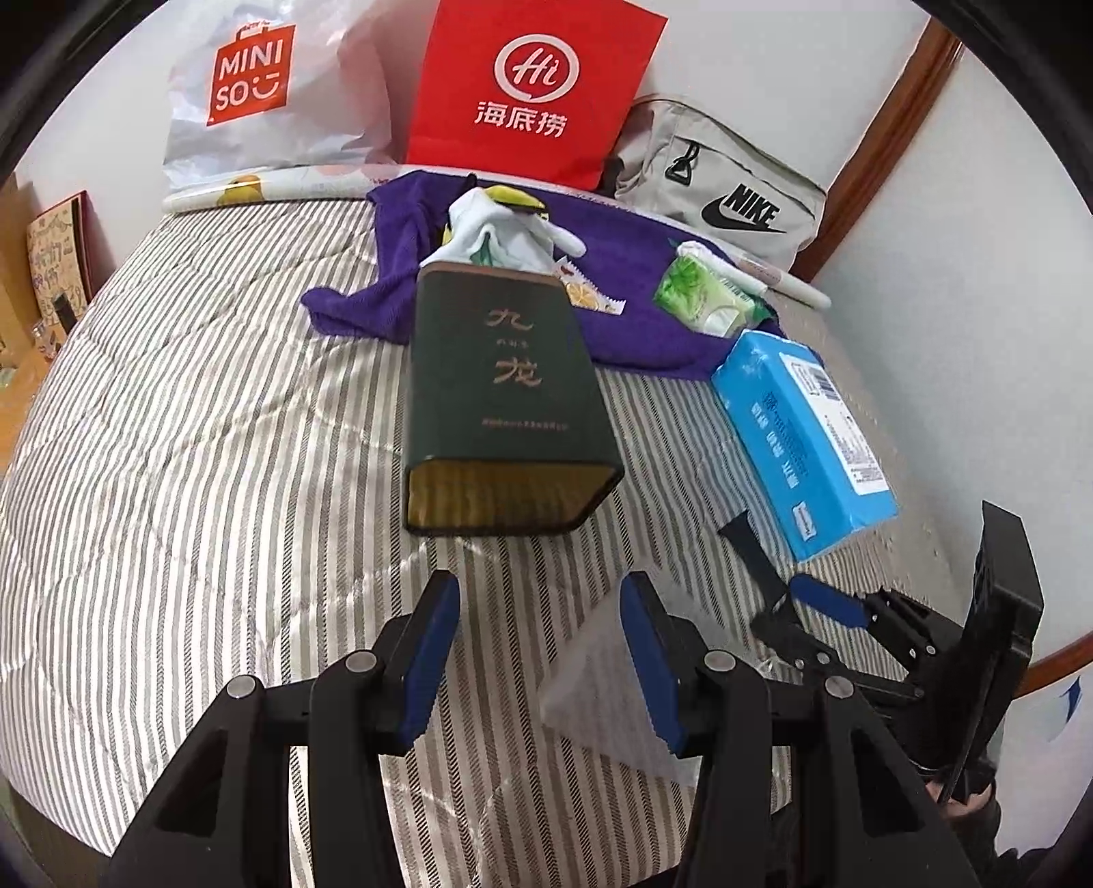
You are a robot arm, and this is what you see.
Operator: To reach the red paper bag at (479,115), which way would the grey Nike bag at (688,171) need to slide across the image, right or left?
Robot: left
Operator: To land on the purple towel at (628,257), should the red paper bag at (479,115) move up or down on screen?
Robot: down
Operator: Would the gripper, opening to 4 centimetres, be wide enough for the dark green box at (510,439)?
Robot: nope
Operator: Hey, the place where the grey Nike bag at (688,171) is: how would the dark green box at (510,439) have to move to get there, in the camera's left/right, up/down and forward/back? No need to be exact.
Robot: right by 19 centimetres, then up by 35 centimetres, then forward by 24 centimetres
